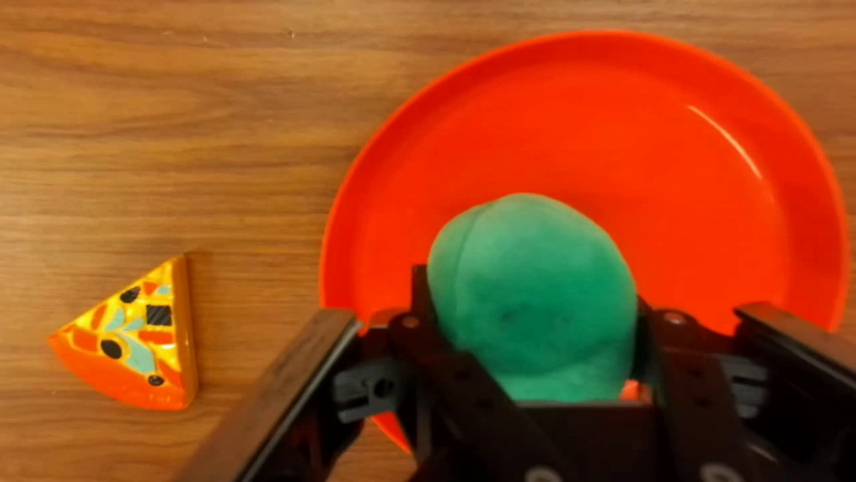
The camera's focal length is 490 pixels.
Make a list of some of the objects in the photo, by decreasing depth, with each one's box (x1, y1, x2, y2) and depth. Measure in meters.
1. toy pizza slice: [48, 256, 198, 410], 0.219 m
2. red plate: [320, 31, 849, 333], 0.189 m

